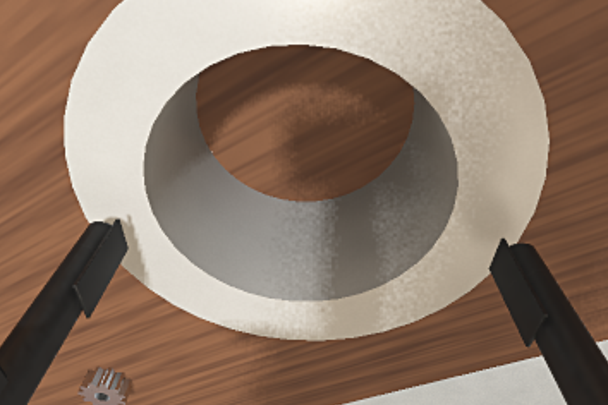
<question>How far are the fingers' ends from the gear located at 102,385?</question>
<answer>~20 centimeters</answer>
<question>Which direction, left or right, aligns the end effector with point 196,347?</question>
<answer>Left</answer>
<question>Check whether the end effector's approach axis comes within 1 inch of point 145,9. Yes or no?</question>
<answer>No</answer>
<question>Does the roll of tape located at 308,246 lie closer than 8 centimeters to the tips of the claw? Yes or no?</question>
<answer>Yes</answer>
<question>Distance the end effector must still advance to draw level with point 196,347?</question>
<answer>~5 centimeters</answer>
